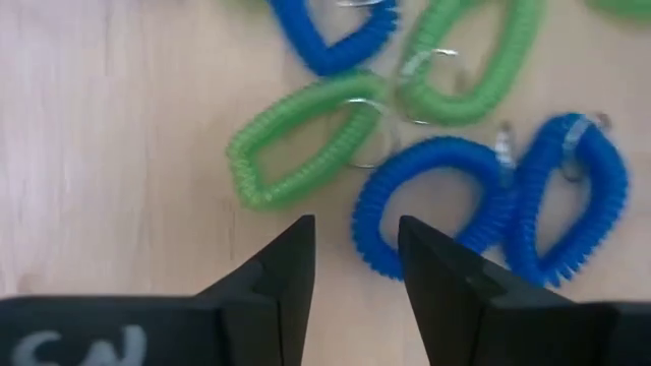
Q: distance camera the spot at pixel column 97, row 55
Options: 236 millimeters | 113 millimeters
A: 113 millimeters
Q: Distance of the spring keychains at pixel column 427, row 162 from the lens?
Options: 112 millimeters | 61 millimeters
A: 112 millimeters
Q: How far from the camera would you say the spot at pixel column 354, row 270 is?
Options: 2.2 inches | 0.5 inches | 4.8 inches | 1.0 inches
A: 4.8 inches
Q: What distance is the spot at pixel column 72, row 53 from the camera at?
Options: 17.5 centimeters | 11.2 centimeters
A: 11.2 centimeters
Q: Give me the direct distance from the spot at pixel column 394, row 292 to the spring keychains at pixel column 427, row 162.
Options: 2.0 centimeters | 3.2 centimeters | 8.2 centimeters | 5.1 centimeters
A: 5.1 centimeters
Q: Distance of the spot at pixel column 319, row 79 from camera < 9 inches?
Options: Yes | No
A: Yes
